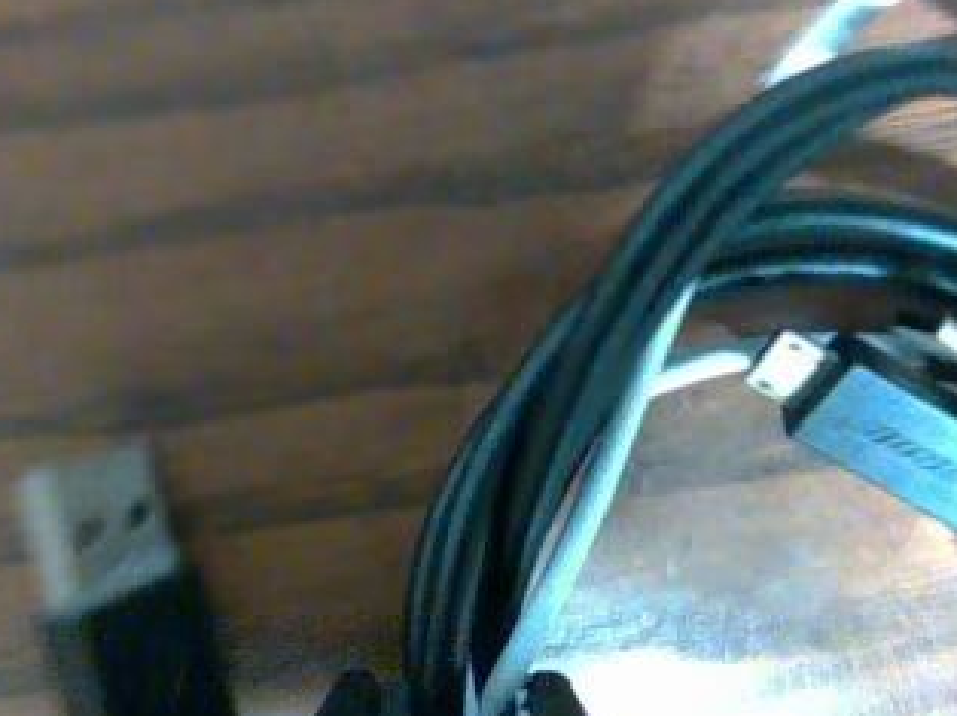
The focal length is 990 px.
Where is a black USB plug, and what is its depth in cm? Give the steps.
Pixel: (126, 613)
Edge pixels: (62, 698), (218, 657)
Span in the image = √((218 − 62)² + (698 − 657)²) = 161 px
True span ≈ 1.5 cm
Depth = focal length × true span ÷ span in the image = 990 × 1.5 ÷ 161 = 9.2 cm
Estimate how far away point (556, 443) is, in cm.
9.4
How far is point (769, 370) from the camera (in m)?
0.102
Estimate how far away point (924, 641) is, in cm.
11.1
